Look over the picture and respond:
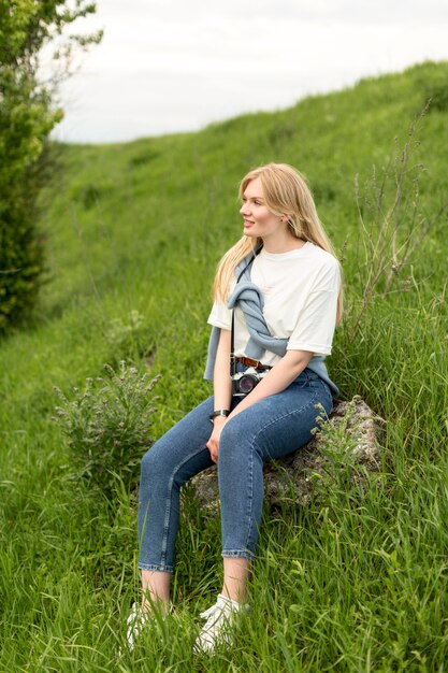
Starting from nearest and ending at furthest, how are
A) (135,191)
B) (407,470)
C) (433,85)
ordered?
(407,470), (433,85), (135,191)

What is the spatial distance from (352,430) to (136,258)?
674cm

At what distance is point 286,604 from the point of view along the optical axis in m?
2.67

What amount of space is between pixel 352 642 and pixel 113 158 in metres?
17.9

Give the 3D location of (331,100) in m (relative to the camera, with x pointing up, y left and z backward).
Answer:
(4.53, -2.06, -13.57)

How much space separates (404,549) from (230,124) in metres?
14.2

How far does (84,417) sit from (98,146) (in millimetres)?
19724

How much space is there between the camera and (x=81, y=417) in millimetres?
3861

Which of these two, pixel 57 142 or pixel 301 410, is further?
pixel 57 142

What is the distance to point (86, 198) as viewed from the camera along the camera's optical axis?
1566cm

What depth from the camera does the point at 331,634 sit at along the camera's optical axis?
2432 mm

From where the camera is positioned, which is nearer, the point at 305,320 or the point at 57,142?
the point at 305,320

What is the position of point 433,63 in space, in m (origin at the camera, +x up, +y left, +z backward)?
(5.07, -3.90, -13.16)

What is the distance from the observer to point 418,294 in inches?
167

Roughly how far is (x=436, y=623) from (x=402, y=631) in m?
0.12

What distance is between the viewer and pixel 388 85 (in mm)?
12547

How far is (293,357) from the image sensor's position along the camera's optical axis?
3.13 meters

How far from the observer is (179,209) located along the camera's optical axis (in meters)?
11.6

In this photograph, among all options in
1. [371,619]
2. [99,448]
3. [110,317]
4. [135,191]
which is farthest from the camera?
[135,191]

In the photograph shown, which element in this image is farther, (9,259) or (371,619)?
(9,259)

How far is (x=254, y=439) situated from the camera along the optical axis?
115 inches

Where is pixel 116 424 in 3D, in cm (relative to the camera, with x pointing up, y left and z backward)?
(-47, 58, -382)

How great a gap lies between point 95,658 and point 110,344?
11.5ft
